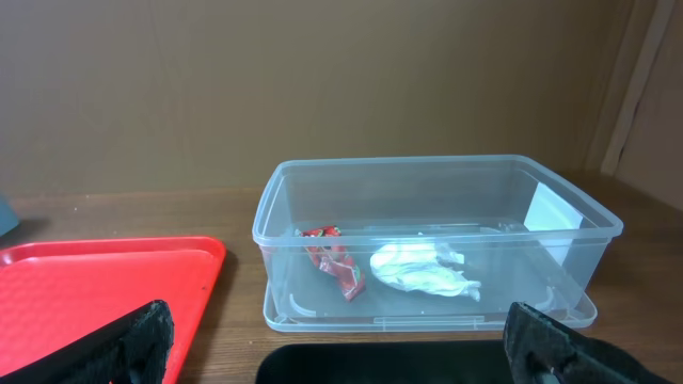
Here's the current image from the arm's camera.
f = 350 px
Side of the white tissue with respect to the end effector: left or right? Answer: right
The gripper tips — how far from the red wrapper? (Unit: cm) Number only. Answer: 20.2
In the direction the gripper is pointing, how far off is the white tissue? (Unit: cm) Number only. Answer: 17.7
